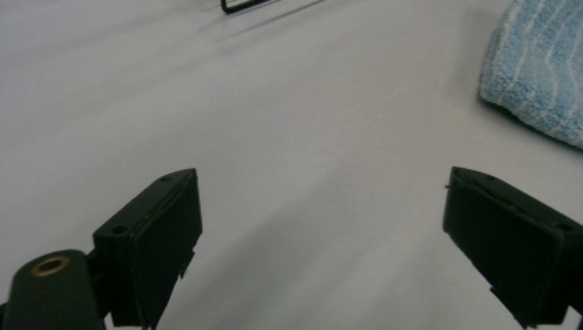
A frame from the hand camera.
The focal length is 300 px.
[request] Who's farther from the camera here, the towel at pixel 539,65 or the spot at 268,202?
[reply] towel at pixel 539,65
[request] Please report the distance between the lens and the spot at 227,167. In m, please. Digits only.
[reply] 0.161
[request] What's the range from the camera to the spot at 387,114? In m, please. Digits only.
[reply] 0.195
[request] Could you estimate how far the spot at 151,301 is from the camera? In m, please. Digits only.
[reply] 0.067
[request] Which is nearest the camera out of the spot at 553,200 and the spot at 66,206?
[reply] spot at 66,206
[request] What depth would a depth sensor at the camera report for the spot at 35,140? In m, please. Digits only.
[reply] 0.157
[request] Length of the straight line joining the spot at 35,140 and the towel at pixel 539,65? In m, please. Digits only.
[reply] 0.319
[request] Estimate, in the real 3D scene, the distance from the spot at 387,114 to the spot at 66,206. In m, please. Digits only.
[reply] 0.185
